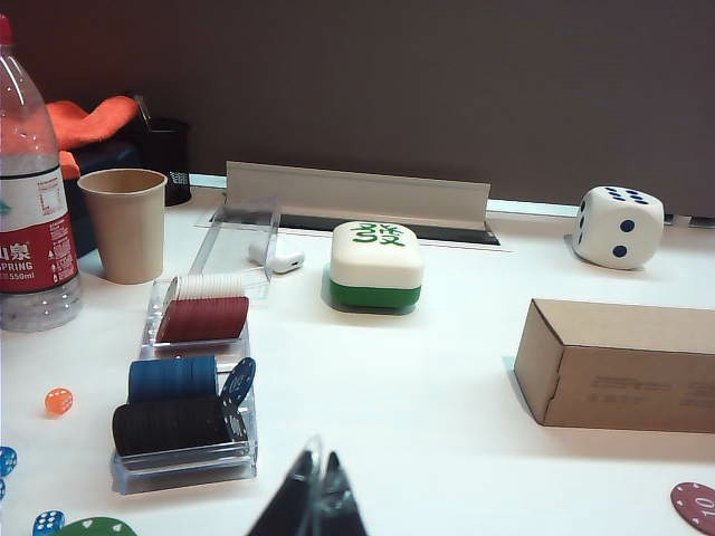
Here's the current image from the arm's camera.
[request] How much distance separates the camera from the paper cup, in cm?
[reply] roughly 45.2 centimeters
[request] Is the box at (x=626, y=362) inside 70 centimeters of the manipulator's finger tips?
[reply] yes
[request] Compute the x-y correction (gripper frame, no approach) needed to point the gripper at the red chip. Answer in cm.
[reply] 20.6 centimeters right, 19.2 centimeters down
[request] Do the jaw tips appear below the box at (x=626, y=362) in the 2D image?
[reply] yes
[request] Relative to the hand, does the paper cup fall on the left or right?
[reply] left
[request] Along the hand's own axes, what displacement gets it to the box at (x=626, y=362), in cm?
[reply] 17.9 centimeters right, 13.8 centimeters down, 20.3 centimeters forward
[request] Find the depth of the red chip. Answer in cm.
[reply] roughly 30.3 centimeters
